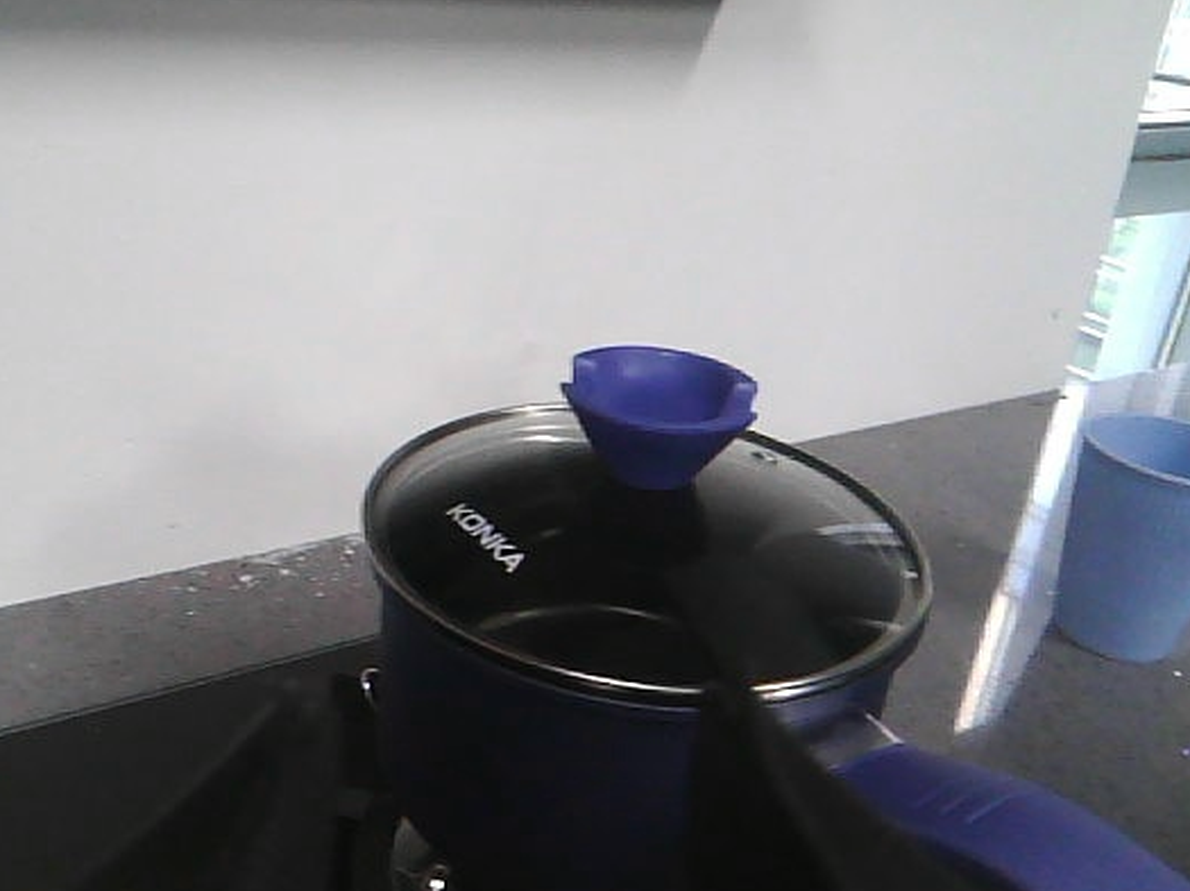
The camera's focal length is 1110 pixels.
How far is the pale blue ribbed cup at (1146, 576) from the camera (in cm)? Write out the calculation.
Actual size ~ 12.0 cm
Edges: (1132, 661), (1172, 419)
Size in pixels = sqrt((1172 - 1132)**2 + (661 - 419)**2) = 245 px
Depth = focal length * actual size / size in pixels = 1110 * 12.0 / 245 = 54.4 cm
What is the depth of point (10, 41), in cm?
43.7
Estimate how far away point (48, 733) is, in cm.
44.8
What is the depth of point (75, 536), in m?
0.53
